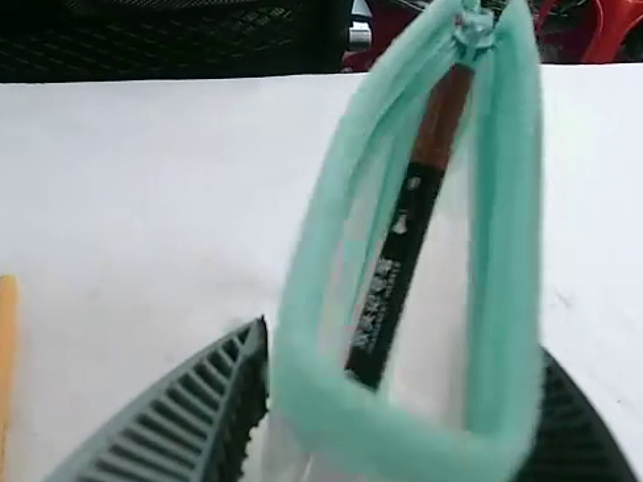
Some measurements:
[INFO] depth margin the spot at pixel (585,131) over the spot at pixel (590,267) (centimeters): 8.4
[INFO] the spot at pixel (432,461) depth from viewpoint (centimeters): 8.8
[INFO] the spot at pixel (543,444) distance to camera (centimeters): 9.3
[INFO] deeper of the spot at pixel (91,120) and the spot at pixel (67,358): spot at pixel (91,120)
